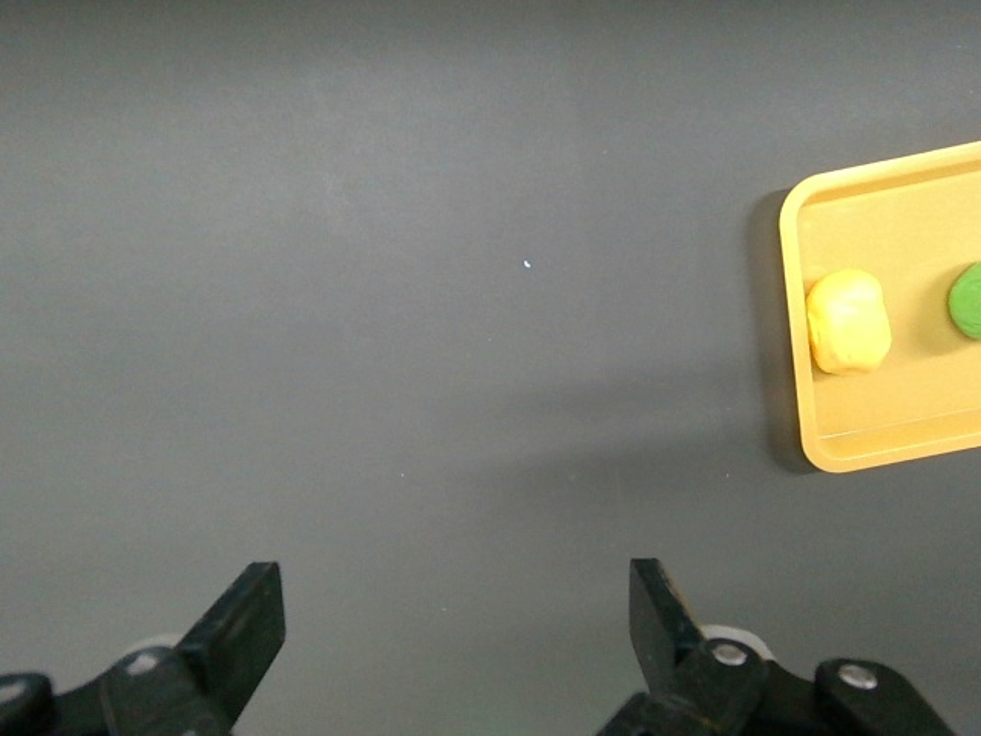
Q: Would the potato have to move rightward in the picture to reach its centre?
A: no
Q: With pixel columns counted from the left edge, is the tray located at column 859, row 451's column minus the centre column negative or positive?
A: positive
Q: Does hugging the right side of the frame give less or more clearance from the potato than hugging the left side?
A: less
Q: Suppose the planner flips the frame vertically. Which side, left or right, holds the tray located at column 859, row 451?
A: right
